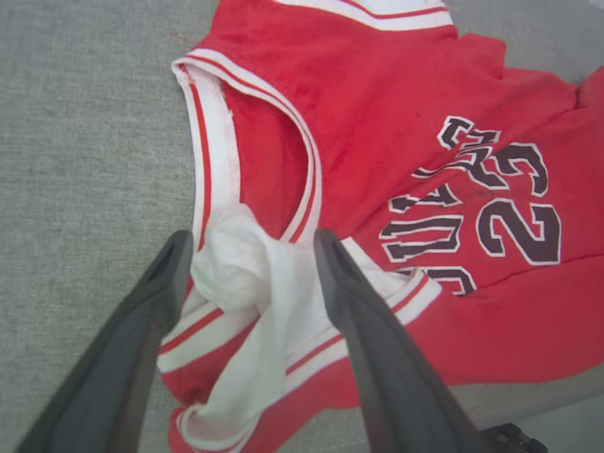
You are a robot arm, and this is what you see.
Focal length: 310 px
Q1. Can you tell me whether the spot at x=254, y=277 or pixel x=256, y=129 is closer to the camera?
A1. The spot at x=254, y=277, it seems.

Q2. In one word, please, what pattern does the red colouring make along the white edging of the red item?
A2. Stripes

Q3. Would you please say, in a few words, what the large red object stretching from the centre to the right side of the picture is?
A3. A red sports jersey

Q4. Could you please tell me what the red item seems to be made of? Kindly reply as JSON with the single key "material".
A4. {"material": "fabric"}

